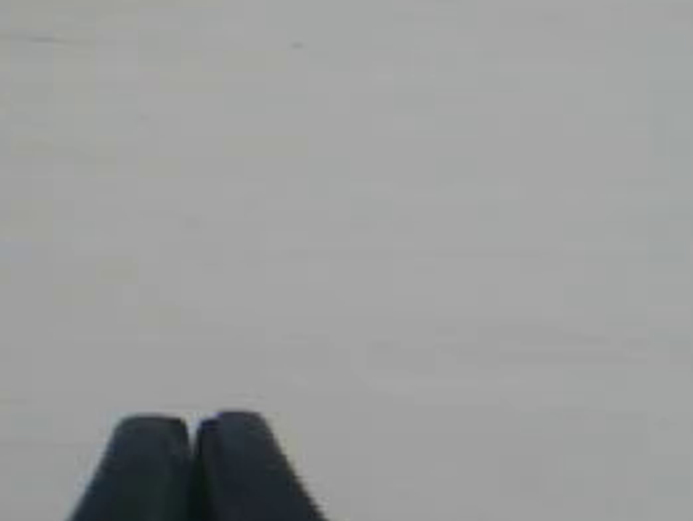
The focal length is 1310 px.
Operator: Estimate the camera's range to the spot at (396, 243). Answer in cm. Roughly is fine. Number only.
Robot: 46
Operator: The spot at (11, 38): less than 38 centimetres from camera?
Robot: no
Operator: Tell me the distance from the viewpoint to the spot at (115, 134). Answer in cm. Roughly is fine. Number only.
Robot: 50
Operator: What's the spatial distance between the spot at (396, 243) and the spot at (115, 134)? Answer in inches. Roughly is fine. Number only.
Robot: 5
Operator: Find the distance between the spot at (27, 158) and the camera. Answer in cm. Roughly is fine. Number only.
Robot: 48
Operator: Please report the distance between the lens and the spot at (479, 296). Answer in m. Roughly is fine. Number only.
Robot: 0.44
